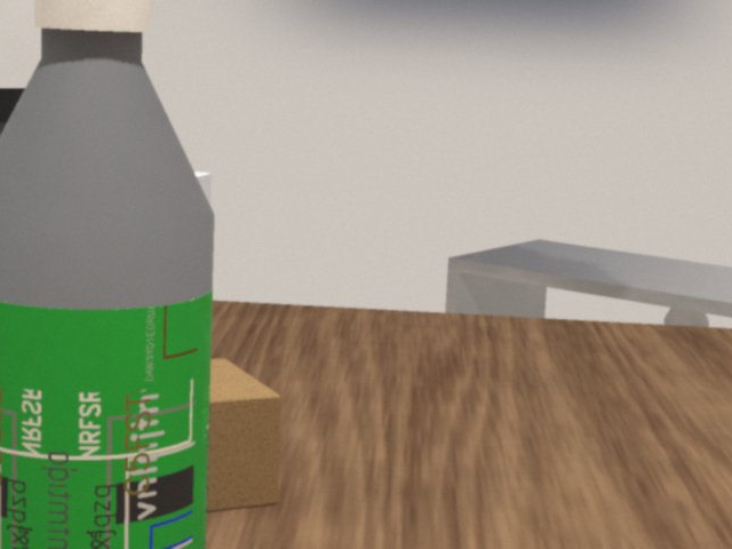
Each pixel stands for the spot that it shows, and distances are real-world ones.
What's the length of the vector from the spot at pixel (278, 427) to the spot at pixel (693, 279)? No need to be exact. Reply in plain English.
Approximately 1.09 meters.
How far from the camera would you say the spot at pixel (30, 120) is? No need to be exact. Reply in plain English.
0.35 meters or so.
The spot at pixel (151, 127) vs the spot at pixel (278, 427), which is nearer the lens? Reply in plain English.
The spot at pixel (151, 127) is nearer.
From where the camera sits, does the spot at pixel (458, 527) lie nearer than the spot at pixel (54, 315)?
no
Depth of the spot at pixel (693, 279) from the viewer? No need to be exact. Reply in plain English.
The camera is 1.57 meters from the spot at pixel (693, 279).
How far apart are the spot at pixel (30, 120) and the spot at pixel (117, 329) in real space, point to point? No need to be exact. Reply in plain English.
Estimated: 0.06 meters.
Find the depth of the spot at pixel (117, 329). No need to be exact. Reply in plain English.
It's about 0.35 meters away.
